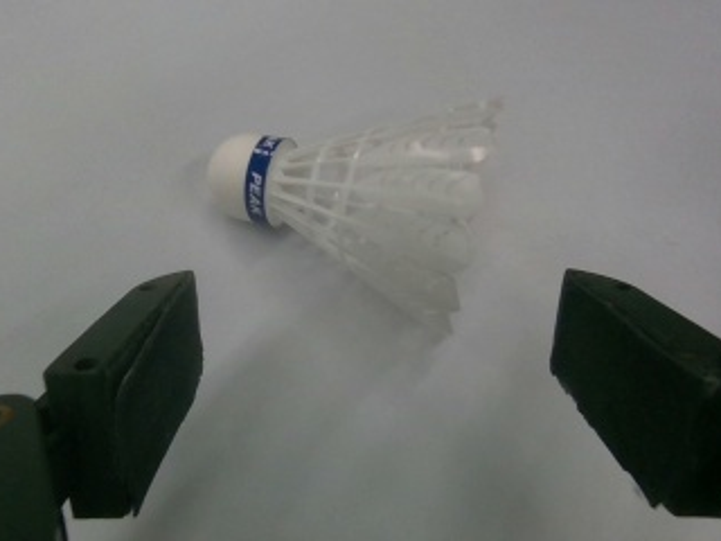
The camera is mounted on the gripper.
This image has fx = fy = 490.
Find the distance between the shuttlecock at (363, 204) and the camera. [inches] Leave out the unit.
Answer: 4.7
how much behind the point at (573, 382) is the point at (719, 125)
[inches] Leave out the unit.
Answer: 5.6
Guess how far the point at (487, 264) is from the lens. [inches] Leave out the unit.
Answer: 6.6
